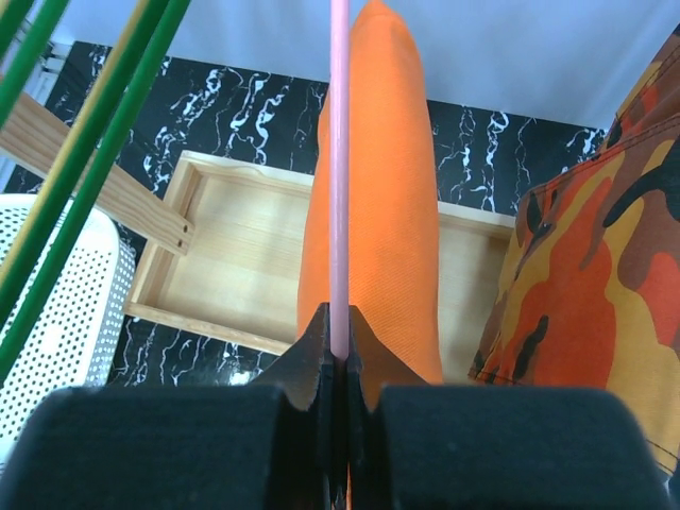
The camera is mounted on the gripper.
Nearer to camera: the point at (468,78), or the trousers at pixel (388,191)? The trousers at pixel (388,191).
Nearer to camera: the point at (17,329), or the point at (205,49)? The point at (17,329).
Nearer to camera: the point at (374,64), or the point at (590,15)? The point at (374,64).
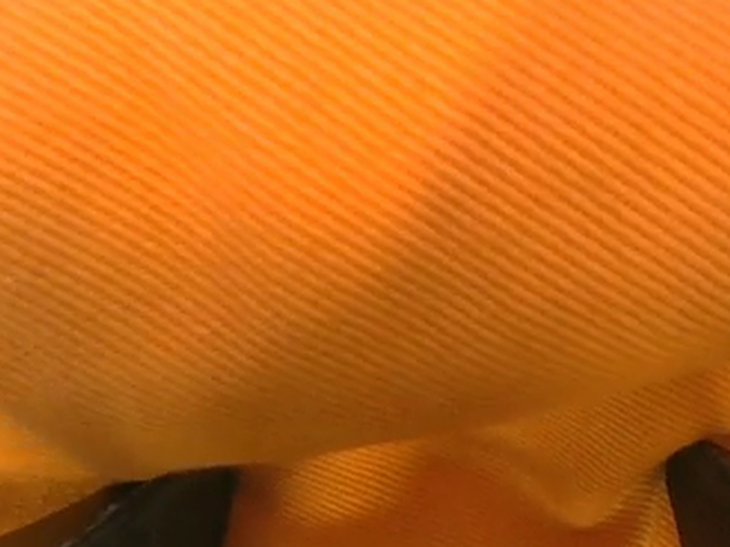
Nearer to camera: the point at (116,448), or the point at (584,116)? The point at (584,116).
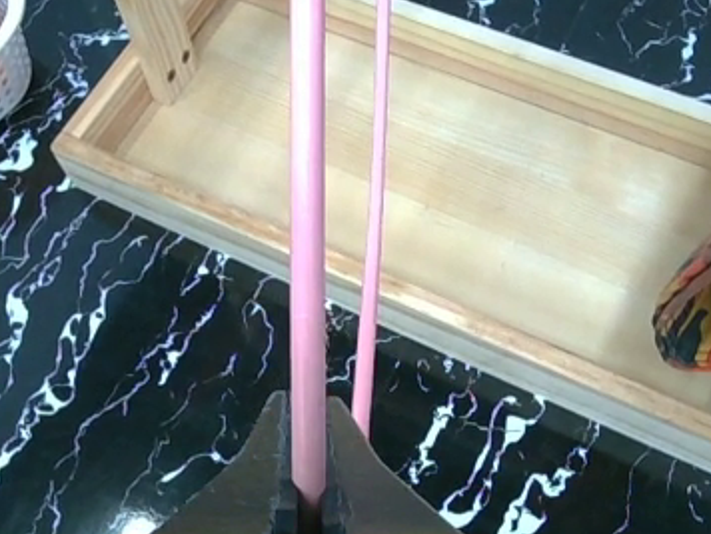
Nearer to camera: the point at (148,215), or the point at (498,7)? The point at (148,215).
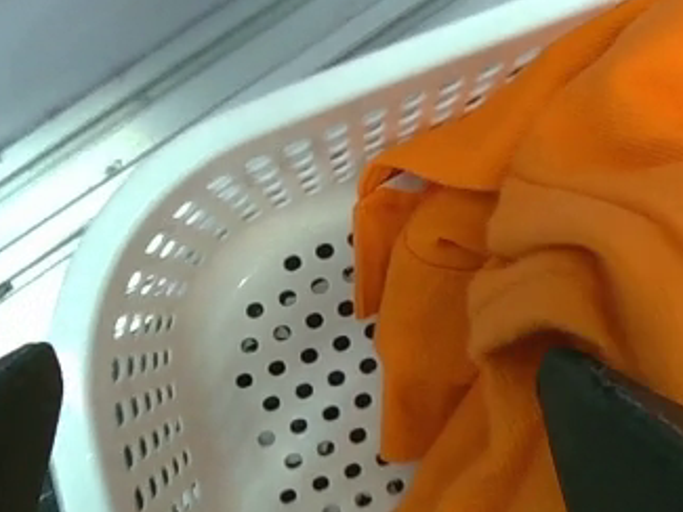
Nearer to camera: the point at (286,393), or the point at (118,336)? The point at (118,336).
